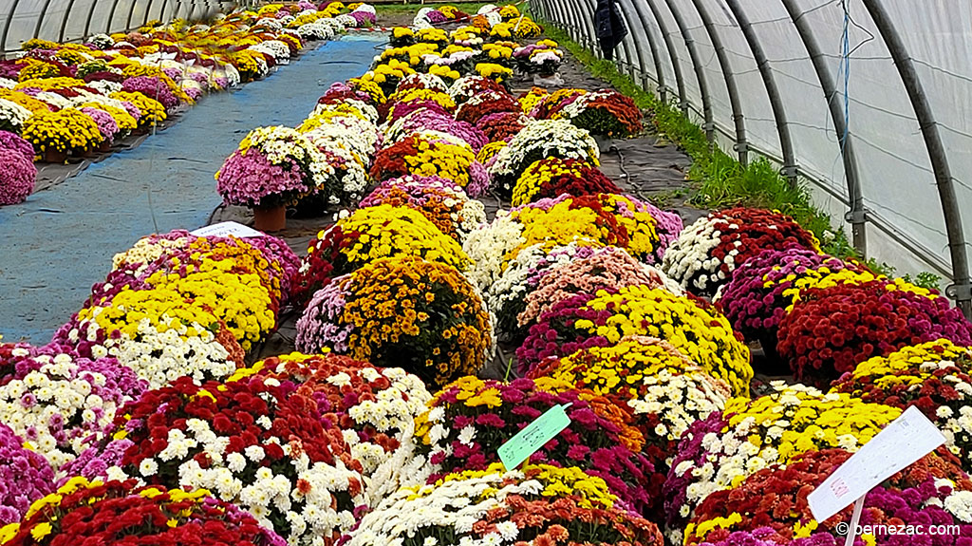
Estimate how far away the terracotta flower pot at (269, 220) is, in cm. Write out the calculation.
Endpoints: (253, 218), (286, 218)
True span ≈ 23.9 cm
Span in pixels = 286 − 253 = 33 px
Focal length ≈ 1000 px
Distance from the camera = focal length × true span / span in pixels = 1000 × 23.9 / 33 = 724.2 cm
